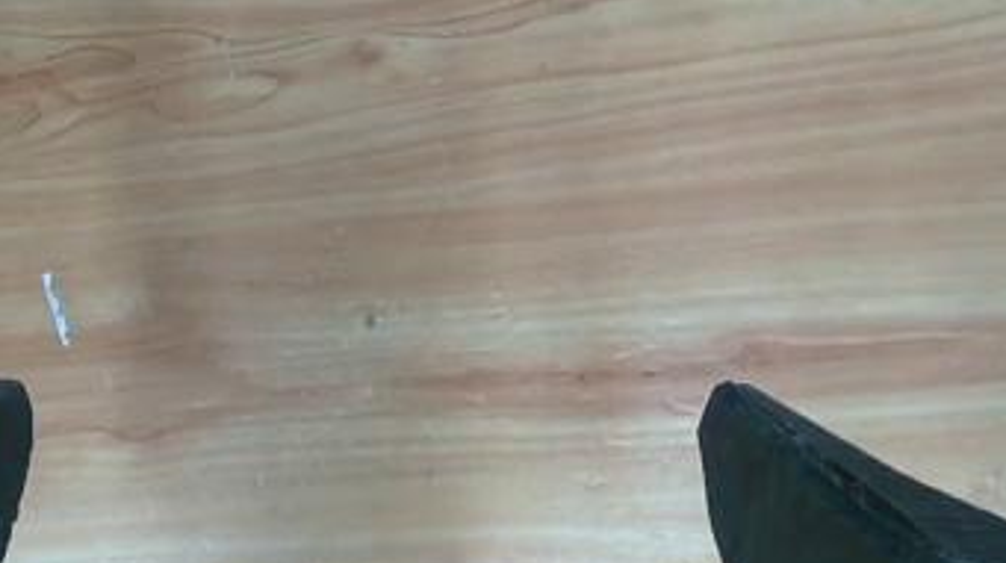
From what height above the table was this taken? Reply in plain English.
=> The lens's height over the table is 0.377 metres.
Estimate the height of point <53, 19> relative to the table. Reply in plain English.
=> Relative to the table, the height of point <53, 19> is 0.000 metres.
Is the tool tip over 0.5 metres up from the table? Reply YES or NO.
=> NO
